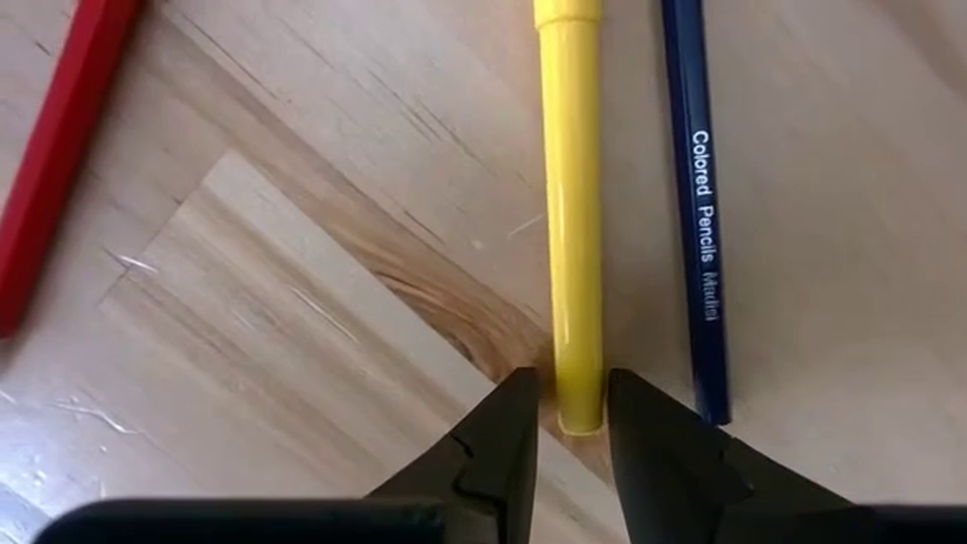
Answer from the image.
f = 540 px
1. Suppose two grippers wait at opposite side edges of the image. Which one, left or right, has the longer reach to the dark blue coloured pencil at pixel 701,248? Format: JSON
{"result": "left"}
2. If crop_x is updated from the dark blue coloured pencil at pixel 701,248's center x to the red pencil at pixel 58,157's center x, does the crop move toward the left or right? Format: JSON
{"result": "left"}
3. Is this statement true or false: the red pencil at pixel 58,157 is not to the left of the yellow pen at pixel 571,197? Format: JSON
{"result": "false"}
